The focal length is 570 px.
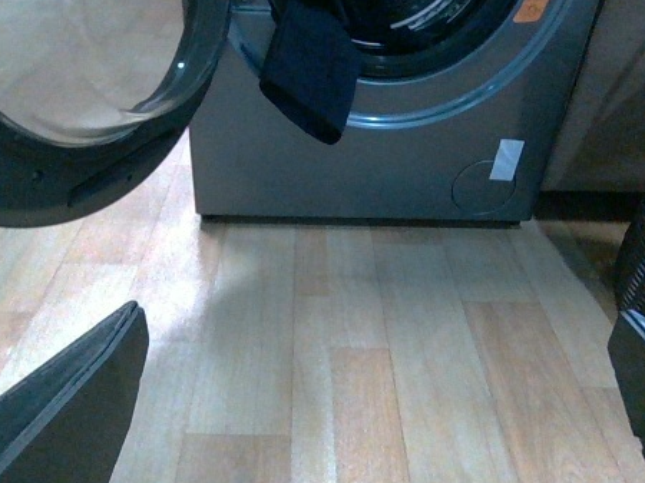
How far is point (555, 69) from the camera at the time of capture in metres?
0.899

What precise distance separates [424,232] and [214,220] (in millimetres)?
390

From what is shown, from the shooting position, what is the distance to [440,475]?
67.6cm

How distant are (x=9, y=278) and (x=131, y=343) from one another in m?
0.921

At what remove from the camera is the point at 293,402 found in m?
0.751

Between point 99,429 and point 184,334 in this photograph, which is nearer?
point 99,429

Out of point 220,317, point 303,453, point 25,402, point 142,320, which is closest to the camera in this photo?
point 25,402

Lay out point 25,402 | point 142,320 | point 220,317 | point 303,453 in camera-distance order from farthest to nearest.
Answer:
1. point 220,317
2. point 303,453
3. point 142,320
4. point 25,402

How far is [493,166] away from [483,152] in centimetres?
4.0

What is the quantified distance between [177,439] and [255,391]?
0.382ft

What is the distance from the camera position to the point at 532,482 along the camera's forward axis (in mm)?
673

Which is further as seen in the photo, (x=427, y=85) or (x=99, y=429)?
(x=427, y=85)

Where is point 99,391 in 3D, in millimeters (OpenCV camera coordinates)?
(-33, 22, 84)

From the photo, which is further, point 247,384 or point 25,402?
point 247,384

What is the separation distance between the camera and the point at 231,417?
2.373ft

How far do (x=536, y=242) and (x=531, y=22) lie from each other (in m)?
0.413

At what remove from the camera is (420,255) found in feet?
3.314

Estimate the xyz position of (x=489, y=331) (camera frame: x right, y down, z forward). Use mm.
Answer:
(254, 137, 878)

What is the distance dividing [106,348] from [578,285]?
101.7 cm

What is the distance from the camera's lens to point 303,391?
76.5 cm

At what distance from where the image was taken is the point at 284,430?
2.342 feet

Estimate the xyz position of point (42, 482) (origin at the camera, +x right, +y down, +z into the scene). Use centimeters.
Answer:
(-3.5, 3.0, 7.2)

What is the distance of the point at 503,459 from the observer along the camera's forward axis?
697mm
